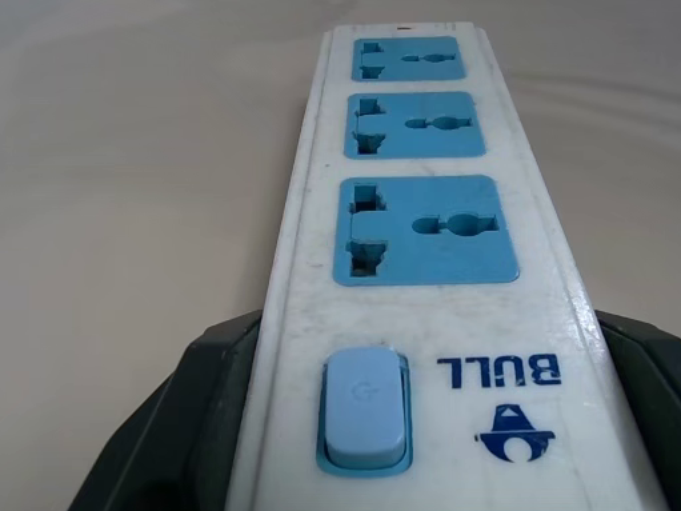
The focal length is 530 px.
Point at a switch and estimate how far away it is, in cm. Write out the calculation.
Pixel: (363, 398)
Edge pixels: (364, 347), (364, 468)
Size in pixels = 468 - 347 = 121 px
Actual size ~ 1.7 cm
Depth = focal length * actual size / size in pixels = 530 * 1.7 / 121 = 7.4 cm
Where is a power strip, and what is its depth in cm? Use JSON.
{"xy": [440, 440], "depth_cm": 7.0}
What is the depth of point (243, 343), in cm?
8.1
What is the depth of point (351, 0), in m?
0.293
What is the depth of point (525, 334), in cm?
8.1
